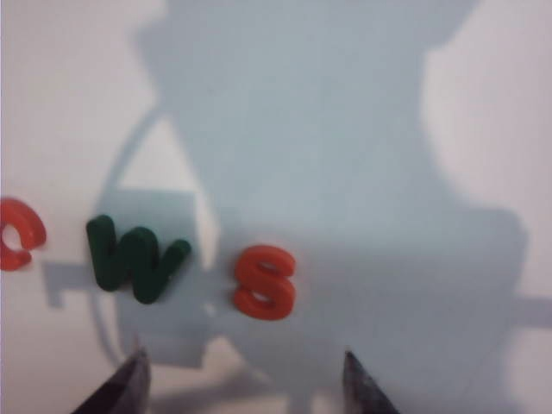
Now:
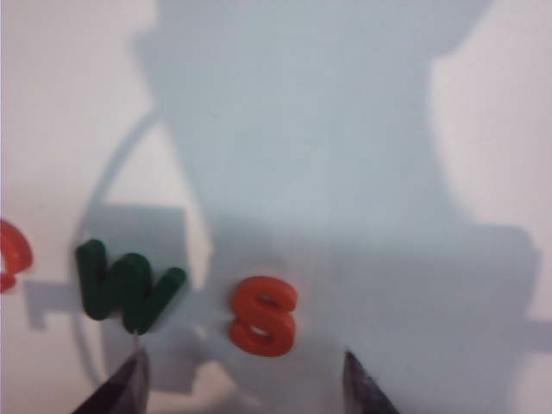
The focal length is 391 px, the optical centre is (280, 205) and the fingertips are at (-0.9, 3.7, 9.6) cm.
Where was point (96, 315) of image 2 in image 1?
[107, 286]
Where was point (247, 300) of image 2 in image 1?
[248, 267]
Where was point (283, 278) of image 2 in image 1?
[282, 247]
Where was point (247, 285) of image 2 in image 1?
[248, 254]
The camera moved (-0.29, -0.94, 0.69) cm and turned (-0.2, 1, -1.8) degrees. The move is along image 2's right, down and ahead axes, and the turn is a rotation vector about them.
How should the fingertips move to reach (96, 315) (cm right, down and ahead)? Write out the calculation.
In image 1: (107, 286)
Lens distortion: small
Corrected for the turn = (107, 286) rotated by (0.2, -1, 1.8) degrees = (96, 280)
Parallax in y = 280 - 315 = -35 px
Pixels from centre = 280 - 205 = 75 px
Depth = (focal length * move down - pixels from centre * move ahead) / parallax = (391 * (-0.94) - 75 * 0.69) / (-35) = (-367.54 - 51.75) / (-35) = -419.29 / (-35) = 12.0 cm
Right of the camera = (x - centre x) * depth / focal length = (96 - 280) * 12.0 / 391 = -5.6 cm
Down from the camera = (y - centre y) * depth / focal length = (315 - 205) * 12.0 / 391 = 3.4 cm
From the fingertips = (right, down, depth) - fingertips = (-5.6, 3.4, 12.0) - (-0.9, 3.7, 9.6) = (-4.7, -0.3, 2.4) cm
Between the fingers? no
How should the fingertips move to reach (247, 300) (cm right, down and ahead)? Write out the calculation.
In image 1: (248, 267)
Lens distortion: small
Corrected for the turn = (248, 267) rotated by (0.2, -1, 1.8) degrees = (239, 265)
Parallax in y = 265 - 300 = -35 px
Pixels from centre = 265 - 205 = 60 px
Depth = (focal length * move down - pixels from centre * move ahead) / parallax = (391 * (-0.94) - 60 * 0.69) / (-35) = (-367.54 - 41.4) / (-35) = -408.94 / (-35) = 11.7 cm
Right of the camera = (x - centre x) * depth / focal length = (247 - 280) * 11.7 / 391 = -1.0 cm
Down from the camera = (y - centre y) * depth / focal length = (300 - 205) * 11.7 / 391 = 2.8 cm
From the fingertips = (right, down, depth) - fingertips = (-1.0, 2.8, 11.7) - (-0.9, 3.7, 9.6) = (-0.1, -0.9, 2.1) cm
Between the fingers? no
